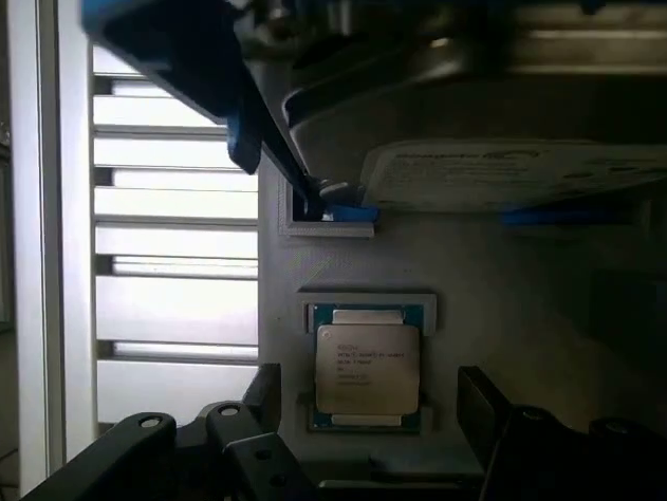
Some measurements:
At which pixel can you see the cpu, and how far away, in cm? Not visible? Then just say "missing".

(x=366, y=369), 16.9 centimetres

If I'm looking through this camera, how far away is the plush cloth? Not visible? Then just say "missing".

missing

